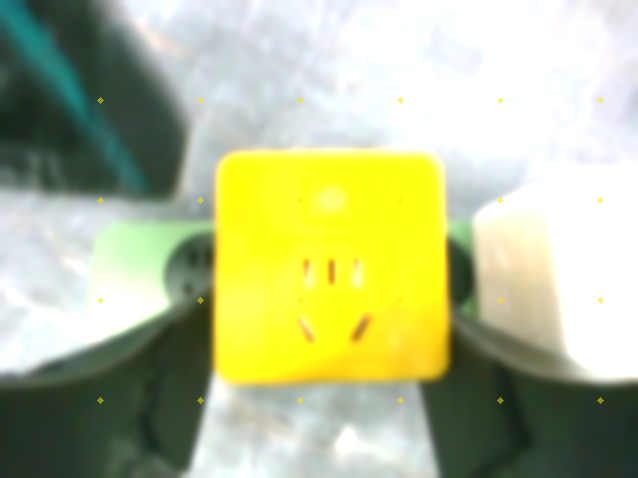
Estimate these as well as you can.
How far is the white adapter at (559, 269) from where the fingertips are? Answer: 8.2 centimetres
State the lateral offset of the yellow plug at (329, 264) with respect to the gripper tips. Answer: right by 0.5 centimetres
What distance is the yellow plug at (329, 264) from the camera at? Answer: 10.0 centimetres
